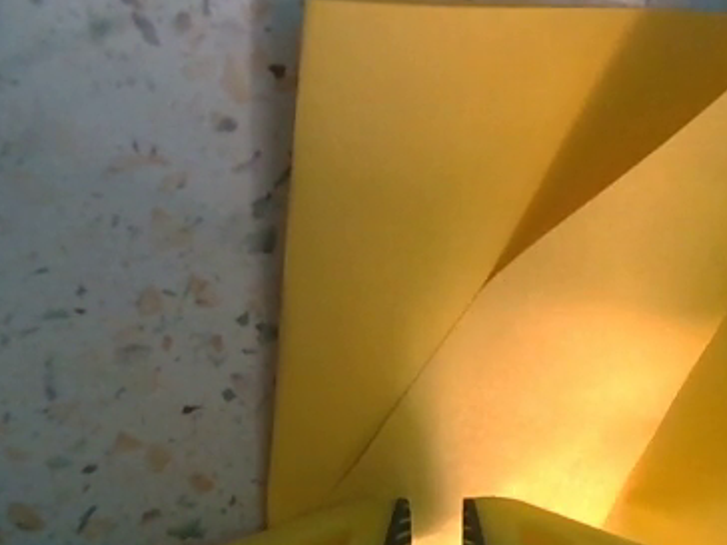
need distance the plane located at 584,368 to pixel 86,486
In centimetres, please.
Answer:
Somewhere around 5.9 centimetres.
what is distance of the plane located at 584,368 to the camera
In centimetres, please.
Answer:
Roughly 9.8 centimetres.
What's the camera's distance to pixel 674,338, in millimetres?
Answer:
Maybe 102 millimetres.
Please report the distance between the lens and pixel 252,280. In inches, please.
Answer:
It's about 2.8 inches away.
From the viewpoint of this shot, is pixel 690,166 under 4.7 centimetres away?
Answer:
No
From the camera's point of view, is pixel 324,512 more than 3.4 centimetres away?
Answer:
Yes
